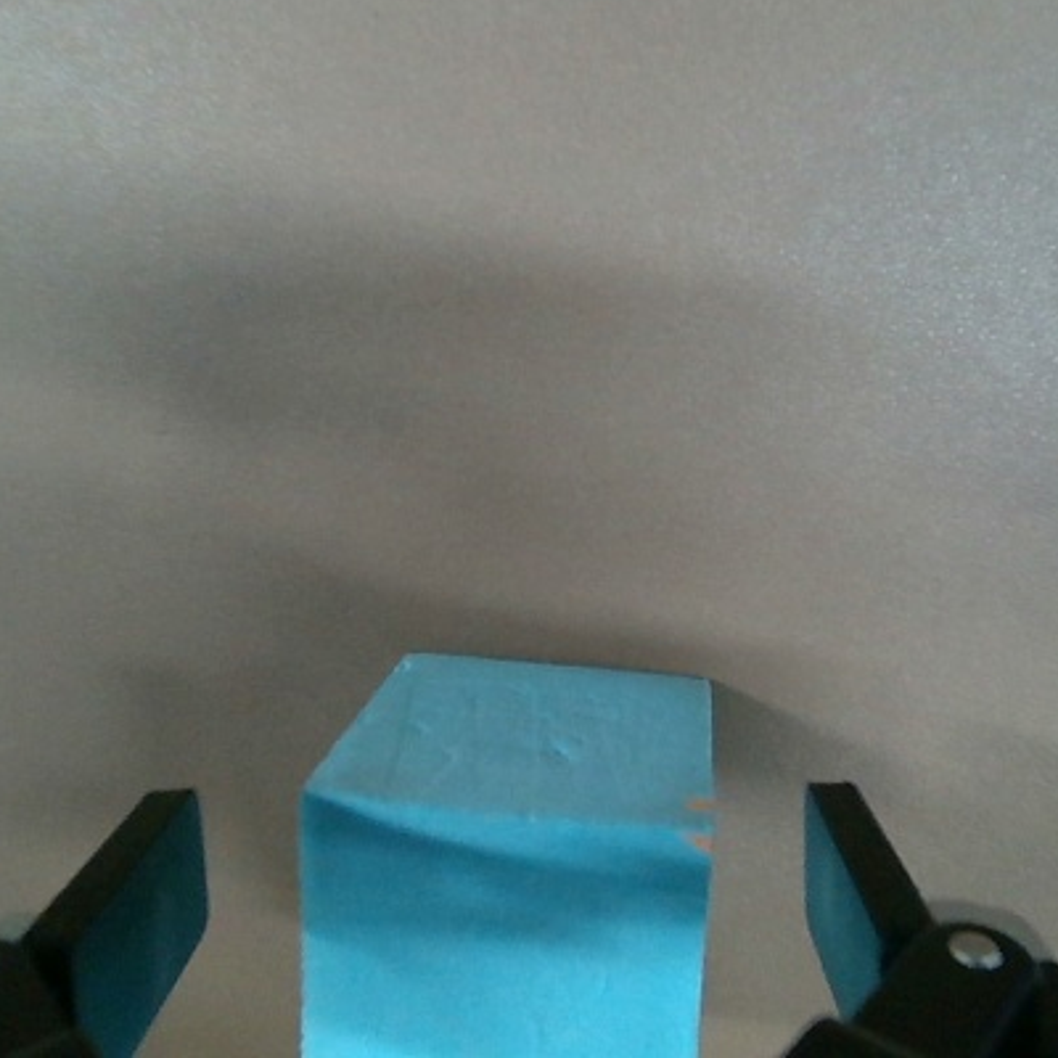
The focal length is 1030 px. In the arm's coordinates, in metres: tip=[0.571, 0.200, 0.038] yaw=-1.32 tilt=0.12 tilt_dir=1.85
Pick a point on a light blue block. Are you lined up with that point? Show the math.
Light blue block: at (506, 853)
Spot straight below the gripper: (508, 799)
Error right in the image ≈ 0.004 m
Error up in the image ≈ 0.003 m
Image right, in the arm's axes = (cos(yaw), sin(yaw)) = (cos(-1.32), sin(-1.32)) = (0.248, -0.969)
Image up, in the arm's axes = (-sin(yaw), cos(yaw)) = (0.969, 0.248)
Move = error right · image right + error up · image up = 0.004 · (0.248, -0.969) + 0.003 · (0.969, 0.248) = (0.004, -0.003) m
Target = tip + move = (0.571, 0.200) + (0.004, -0.003) = (0.575, 0.197) m
Distance to move = √(0.004² + (-0.003)²) = 0.005 m
Lined up (within 0.02 m)? 0.005 < 0.02, so yes
